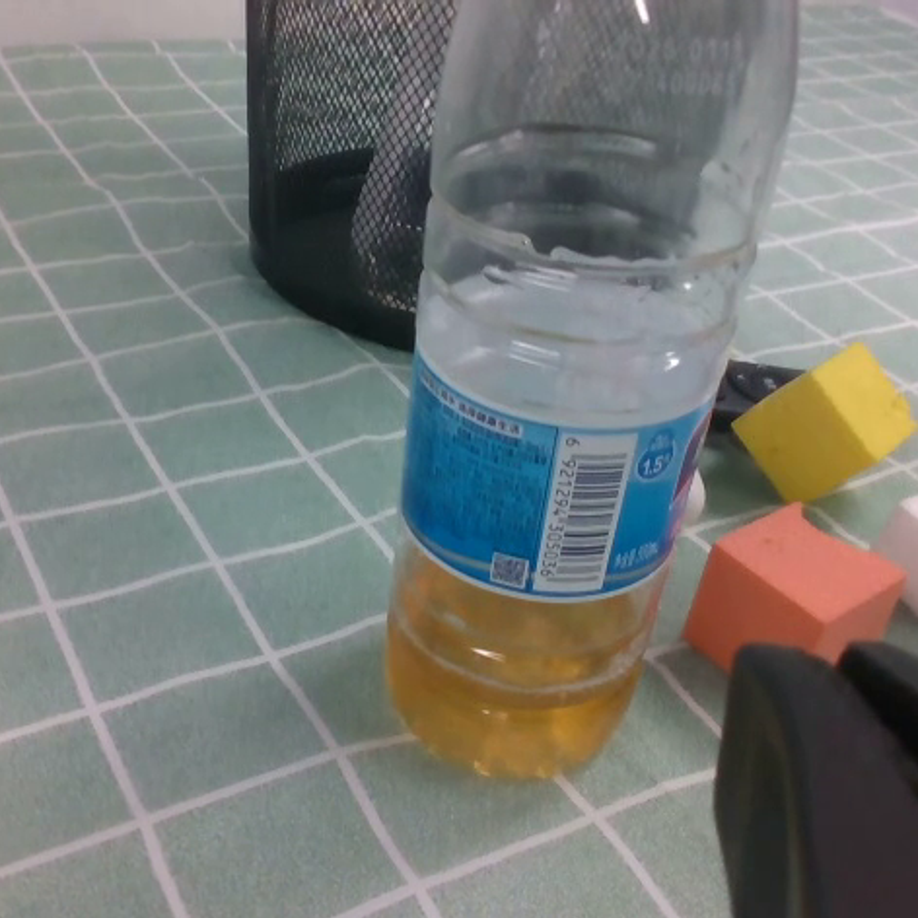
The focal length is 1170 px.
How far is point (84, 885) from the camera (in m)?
0.25
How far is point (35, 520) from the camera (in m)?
0.34
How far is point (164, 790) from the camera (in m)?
0.27
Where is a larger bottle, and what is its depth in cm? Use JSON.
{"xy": [607, 131], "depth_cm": 19.3}
